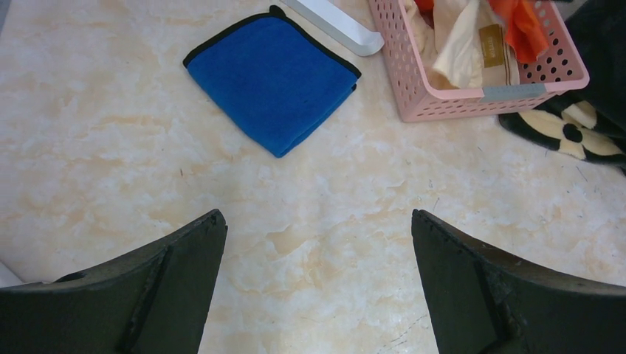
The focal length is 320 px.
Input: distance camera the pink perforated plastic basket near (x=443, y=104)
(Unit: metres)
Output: 0.352
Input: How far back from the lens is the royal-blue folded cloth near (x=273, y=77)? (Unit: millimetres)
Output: 377
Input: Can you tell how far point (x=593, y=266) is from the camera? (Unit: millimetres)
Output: 392
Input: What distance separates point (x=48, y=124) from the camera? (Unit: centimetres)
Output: 33.6
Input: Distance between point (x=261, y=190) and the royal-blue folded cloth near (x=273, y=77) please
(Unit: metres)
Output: 0.136
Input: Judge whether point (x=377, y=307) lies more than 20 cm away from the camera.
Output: yes
